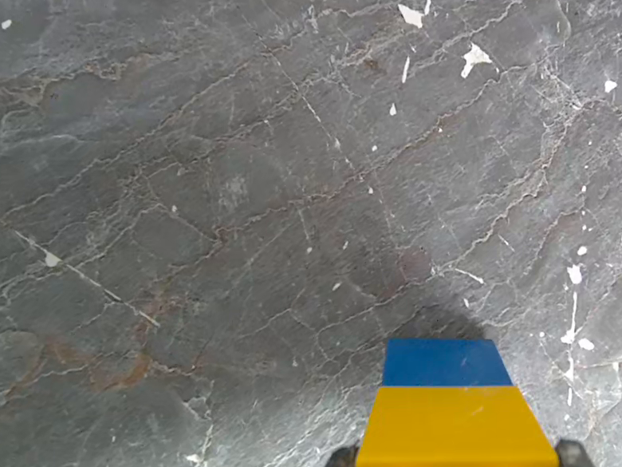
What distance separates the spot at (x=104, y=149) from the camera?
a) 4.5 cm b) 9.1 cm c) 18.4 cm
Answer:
c) 18.4 cm
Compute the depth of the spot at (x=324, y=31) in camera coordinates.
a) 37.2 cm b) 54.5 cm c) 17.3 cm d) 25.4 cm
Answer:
c) 17.3 cm
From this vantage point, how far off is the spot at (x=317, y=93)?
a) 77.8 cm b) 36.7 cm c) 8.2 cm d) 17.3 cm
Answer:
d) 17.3 cm
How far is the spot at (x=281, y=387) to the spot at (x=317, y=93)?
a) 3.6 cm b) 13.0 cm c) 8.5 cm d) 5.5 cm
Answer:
c) 8.5 cm
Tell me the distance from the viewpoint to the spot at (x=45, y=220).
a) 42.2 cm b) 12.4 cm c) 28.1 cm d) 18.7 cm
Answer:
d) 18.7 cm
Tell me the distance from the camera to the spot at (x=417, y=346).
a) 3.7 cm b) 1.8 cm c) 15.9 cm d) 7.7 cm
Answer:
c) 15.9 cm
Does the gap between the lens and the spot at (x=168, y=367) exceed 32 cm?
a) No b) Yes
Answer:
a) No
